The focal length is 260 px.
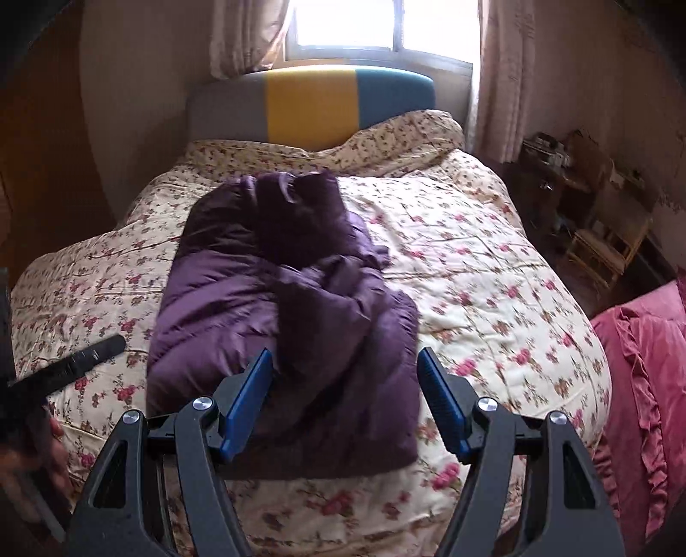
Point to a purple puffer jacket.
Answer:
(282, 317)

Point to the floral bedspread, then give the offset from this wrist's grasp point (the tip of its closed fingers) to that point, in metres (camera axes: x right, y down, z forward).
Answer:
[484, 291], offset (0.209, -0.030, 0.222)

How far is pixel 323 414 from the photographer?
17.5cm

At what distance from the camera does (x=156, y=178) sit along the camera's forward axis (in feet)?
2.452

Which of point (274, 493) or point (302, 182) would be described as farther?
point (302, 182)

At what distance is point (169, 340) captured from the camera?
15.7 cm

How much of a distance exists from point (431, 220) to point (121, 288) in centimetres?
60.1

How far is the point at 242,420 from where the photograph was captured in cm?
7.4

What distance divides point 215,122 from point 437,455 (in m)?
1.254

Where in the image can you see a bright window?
(347, 25)

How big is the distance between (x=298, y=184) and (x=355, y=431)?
8.89 inches

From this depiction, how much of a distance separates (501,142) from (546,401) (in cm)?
135.4

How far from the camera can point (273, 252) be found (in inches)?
9.52

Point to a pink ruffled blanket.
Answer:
(643, 368)

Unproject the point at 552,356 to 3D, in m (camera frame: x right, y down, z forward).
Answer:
(0.278, 0.092, 0.261)

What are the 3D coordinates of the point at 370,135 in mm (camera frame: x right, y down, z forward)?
(112, -628, 955)

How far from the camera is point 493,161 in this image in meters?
1.145

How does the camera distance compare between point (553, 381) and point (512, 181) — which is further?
point (512, 181)

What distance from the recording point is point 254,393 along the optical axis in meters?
0.091

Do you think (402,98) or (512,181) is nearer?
(402,98)

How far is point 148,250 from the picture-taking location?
0.422 m
